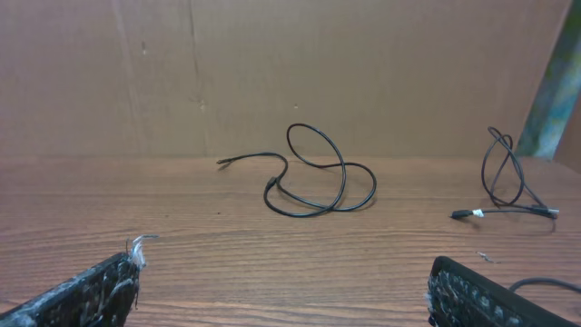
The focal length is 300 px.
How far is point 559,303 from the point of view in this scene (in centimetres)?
29.2

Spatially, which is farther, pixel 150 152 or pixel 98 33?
pixel 150 152

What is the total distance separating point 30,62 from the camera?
0.57 metres

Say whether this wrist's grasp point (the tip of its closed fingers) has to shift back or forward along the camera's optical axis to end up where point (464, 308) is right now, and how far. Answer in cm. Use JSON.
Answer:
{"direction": "back", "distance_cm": 1.7}

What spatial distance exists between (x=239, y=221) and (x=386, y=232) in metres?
0.20

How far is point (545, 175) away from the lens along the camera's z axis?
0.54 m

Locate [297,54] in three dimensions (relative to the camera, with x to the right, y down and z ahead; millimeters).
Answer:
(18, -203, 554)

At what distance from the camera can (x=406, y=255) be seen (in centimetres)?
35.7

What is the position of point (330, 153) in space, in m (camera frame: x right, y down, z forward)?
(0.092, -0.019, 0.632)

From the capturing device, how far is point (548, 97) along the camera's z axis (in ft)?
1.87

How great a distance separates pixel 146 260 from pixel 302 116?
383mm

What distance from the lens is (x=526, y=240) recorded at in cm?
37.7

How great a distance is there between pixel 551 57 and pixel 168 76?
72.3 centimetres

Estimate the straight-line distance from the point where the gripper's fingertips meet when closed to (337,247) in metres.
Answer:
0.29

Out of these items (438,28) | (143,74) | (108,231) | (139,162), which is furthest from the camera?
(139,162)

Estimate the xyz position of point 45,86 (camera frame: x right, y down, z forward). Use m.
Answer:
(-0.493, -0.153, 0.594)

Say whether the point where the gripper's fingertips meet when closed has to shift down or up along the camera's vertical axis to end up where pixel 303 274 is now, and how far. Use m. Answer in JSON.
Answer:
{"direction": "down", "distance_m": 0.093}

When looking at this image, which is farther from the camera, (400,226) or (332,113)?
(332,113)

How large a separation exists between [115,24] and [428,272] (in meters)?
0.65

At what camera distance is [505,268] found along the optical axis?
33.4cm

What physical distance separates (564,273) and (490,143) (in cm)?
34.3

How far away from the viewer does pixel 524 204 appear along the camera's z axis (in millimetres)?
448

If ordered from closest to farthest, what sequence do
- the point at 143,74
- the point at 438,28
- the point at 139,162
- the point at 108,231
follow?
1. the point at 108,231
2. the point at 438,28
3. the point at 143,74
4. the point at 139,162

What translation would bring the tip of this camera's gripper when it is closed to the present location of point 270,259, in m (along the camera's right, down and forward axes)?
(-0.021, 0.083, 0.261)

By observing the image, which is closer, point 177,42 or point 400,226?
point 400,226

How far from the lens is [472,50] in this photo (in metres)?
0.54

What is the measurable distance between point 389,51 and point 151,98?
18.79 inches
